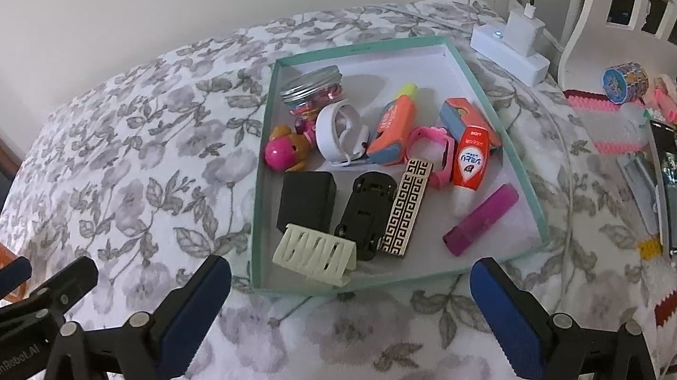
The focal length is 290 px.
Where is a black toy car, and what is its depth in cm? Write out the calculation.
Pixel: (367, 213)
Opposite edges: (346, 206), (386, 223)
Span in pixels = sqrt((386 - 346)^2 + (223 - 206)^2) = 43 px
Actual span ≈ 3.4 cm
Distance from the camera = focal length * actual span / span in pixels = 290 * 3.4 / 43 = 22.9 cm
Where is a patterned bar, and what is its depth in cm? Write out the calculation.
Pixel: (405, 209)
Opposite edges: (389, 254), (420, 159)
Span in pixels = sqrt((420 - 389)^2 + (254 - 159)^2) = 100 px
Actual span ≈ 7.9 cm
Distance from the camera = focal length * actual span / span in pixels = 290 * 7.9 / 100 = 22.9 cm
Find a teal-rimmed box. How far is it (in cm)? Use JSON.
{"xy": [520, 166], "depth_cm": 22.4}
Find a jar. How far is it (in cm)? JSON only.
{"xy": [312, 90], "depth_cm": 27.9}
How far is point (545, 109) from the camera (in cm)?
29.3
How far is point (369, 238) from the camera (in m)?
0.213
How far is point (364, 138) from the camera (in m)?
0.270
